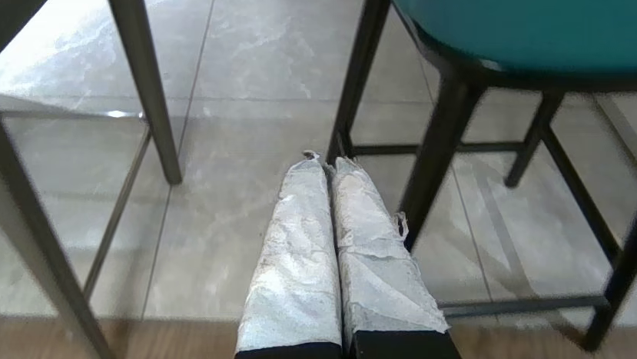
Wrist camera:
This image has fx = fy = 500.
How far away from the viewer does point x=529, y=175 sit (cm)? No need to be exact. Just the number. 110
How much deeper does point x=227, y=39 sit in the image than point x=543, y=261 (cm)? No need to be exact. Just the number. 47
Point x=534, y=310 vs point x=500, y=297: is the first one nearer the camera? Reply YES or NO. YES.
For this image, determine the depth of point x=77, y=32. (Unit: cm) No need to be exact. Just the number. 139
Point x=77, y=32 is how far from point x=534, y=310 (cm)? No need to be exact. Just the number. 135
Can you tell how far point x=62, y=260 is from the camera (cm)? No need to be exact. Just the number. 53
